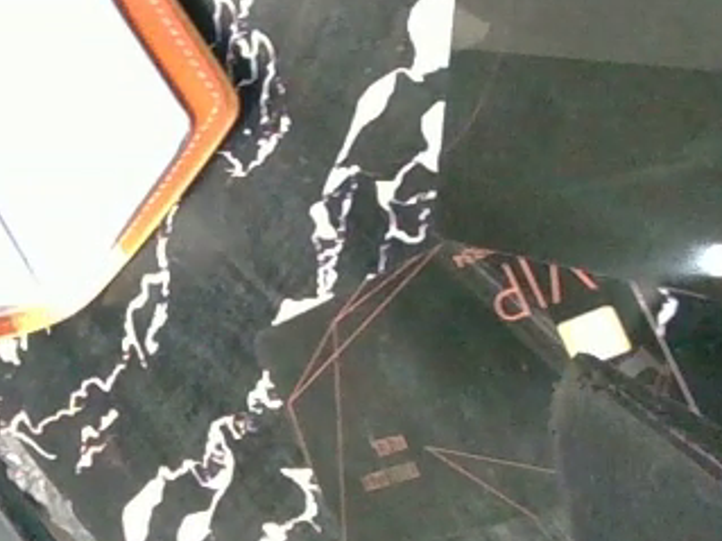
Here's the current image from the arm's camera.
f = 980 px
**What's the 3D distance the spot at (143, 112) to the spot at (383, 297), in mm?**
68 mm.

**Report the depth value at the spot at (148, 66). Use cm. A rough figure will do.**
21 cm.

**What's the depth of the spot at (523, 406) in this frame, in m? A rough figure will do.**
0.19 m.

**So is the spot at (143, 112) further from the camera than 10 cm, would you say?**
Yep.

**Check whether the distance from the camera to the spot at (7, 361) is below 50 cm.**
Yep.

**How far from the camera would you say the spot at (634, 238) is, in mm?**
168 mm.

